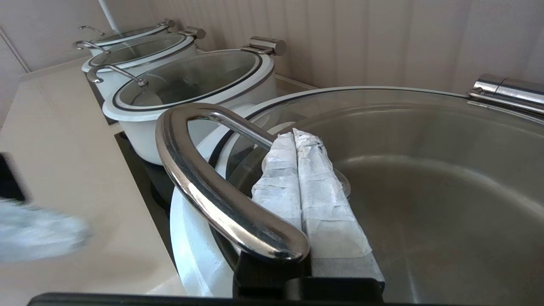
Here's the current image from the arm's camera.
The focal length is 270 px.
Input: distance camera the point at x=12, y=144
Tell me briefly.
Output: From the viewpoint of this photo, the point at x=12, y=144 is 684 mm away.
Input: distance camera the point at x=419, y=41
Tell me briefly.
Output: From the viewpoint of this photo, the point at x=419, y=41 is 404 mm away.
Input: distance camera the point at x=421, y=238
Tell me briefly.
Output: From the viewpoint of this photo, the point at x=421, y=238 is 268 mm away.
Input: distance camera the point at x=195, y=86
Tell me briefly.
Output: From the viewpoint of this photo, the point at x=195, y=86 is 608 mm away.
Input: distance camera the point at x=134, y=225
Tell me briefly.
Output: From the viewpoint of this photo, the point at x=134, y=225 is 396 mm away.
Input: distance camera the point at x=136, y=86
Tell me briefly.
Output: From the viewpoint of this photo, the point at x=136, y=86 is 524 mm away.
